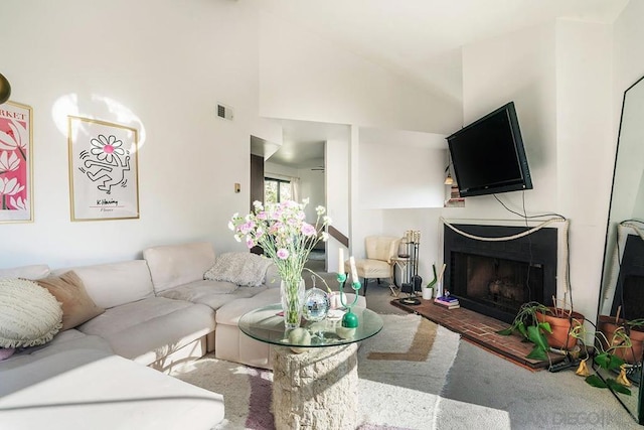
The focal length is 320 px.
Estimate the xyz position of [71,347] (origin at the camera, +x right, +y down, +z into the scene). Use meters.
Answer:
(-1.36, 0.72, 1.72)

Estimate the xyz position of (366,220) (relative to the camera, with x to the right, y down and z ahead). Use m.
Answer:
(0.77, 0.09, 5.49)

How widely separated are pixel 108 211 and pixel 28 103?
38.1 inches

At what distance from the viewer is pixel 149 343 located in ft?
6.54

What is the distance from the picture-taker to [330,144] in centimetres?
597

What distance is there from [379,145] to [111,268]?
4.87m

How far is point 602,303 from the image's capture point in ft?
8.05

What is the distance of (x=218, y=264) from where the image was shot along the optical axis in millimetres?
3314

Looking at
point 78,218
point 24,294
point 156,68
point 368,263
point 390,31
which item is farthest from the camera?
point 368,263

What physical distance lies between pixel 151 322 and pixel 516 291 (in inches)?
127

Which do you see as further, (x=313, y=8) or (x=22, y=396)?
(x=313, y=8)

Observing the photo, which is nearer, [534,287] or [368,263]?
[534,287]

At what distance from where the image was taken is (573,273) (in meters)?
2.68

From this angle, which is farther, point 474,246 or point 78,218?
point 474,246

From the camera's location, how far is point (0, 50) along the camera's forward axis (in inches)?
84.9

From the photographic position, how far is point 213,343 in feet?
8.55

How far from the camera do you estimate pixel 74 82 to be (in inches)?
101

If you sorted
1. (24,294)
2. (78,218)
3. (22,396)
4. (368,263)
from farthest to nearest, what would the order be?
(368,263), (78,218), (24,294), (22,396)

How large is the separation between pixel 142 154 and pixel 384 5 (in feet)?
9.69

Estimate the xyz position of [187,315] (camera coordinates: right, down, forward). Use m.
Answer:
(-0.99, 0.74, 2.34)

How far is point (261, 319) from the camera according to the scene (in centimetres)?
198

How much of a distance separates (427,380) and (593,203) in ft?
6.65

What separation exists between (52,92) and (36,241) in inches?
44.9
